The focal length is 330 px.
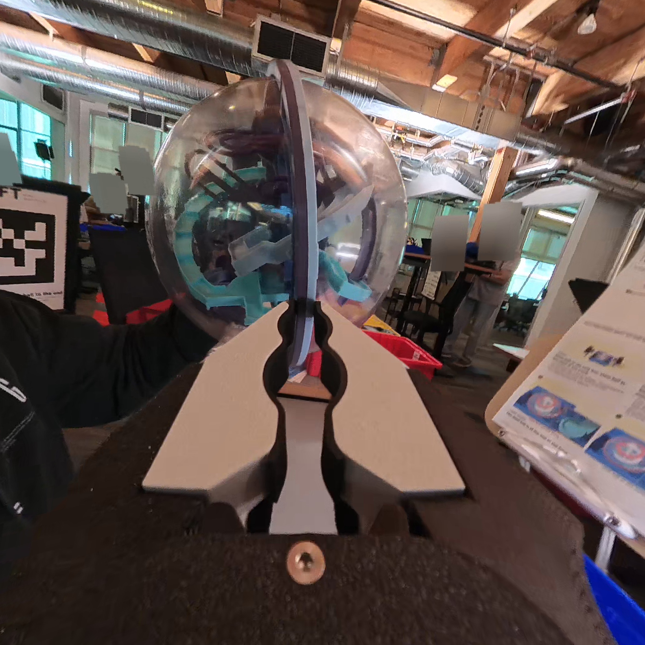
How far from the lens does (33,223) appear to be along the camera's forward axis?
65.2 cm

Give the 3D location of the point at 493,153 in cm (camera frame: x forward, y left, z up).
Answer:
(435.7, -215.7, 213.3)

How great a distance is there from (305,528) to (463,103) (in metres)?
4.373

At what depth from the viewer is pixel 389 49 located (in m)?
3.809

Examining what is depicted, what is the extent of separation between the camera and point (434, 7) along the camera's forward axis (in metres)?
3.295

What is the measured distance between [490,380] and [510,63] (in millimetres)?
3575

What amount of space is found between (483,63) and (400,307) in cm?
298.7

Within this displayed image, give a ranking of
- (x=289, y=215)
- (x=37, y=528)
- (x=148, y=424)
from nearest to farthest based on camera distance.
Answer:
(x=148, y=424) < (x=289, y=215) < (x=37, y=528)

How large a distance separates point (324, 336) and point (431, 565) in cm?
8.3

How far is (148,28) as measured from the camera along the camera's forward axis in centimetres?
295.3

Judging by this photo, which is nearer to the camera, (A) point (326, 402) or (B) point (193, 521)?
(B) point (193, 521)

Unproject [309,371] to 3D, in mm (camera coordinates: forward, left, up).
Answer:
(970, 42, -148)

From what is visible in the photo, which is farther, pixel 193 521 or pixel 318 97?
pixel 318 97

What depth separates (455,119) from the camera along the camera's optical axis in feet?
11.993

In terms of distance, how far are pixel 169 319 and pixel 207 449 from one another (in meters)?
0.456

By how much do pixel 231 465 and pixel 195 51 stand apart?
419.5cm

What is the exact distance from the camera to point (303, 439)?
0.713 meters

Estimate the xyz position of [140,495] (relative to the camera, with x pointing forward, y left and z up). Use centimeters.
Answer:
(6.0, 3.5, -3.3)

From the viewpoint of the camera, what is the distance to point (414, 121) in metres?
3.737

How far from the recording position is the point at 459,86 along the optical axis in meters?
4.091

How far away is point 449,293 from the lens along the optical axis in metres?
3.901

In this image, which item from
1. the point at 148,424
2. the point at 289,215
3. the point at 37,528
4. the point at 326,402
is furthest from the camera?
the point at 326,402
